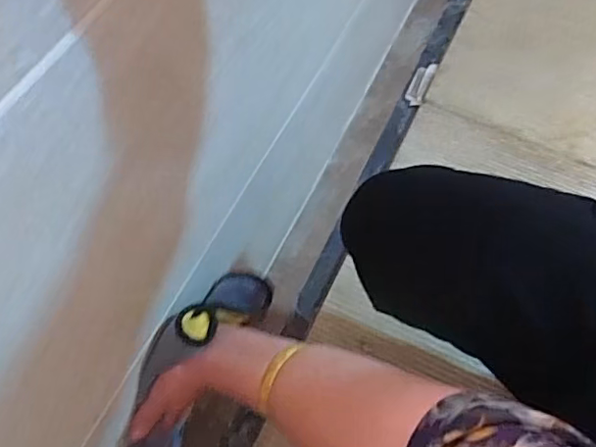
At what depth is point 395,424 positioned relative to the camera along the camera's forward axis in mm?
355

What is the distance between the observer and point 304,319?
780mm

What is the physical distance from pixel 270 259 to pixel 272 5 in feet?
1.451

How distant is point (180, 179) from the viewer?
425 millimetres

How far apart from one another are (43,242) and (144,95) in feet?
0.342

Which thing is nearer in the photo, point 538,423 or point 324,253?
point 538,423

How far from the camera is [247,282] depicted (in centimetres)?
59.5

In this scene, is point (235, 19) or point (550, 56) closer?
point (235, 19)

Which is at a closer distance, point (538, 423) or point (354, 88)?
point (538, 423)

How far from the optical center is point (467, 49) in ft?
3.330

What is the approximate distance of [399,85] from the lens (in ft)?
3.288

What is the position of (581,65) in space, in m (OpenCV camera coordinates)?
(0.510, -0.284, 0.997)

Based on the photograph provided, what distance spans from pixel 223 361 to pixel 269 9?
29.3cm

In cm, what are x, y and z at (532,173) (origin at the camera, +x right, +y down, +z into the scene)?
(38.0, -8.0, 89.8)

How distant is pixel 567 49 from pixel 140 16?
93.5cm

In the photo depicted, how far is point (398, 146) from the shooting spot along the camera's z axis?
36.10 inches

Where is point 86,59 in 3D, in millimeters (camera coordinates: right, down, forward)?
(-101, -79, 265)

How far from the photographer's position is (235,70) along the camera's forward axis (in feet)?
1.421

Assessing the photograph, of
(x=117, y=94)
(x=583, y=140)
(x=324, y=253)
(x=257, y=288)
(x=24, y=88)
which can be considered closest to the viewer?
(x=24, y=88)

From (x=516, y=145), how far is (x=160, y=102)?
0.728 meters

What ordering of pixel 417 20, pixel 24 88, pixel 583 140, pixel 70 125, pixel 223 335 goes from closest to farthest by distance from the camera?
pixel 24 88 < pixel 70 125 < pixel 223 335 < pixel 583 140 < pixel 417 20

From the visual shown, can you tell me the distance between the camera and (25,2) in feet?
0.718

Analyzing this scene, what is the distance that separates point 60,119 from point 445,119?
2.568 feet
